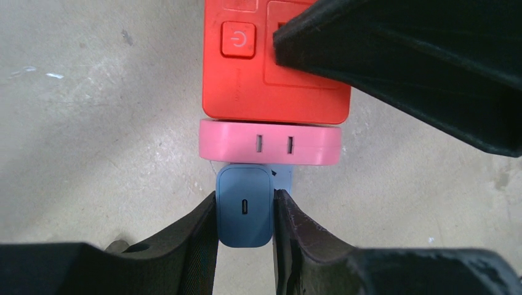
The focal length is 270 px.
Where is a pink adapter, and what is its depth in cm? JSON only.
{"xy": [234, 141], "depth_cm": 10.7}
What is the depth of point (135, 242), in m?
0.20
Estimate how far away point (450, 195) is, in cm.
22.6
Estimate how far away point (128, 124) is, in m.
0.18
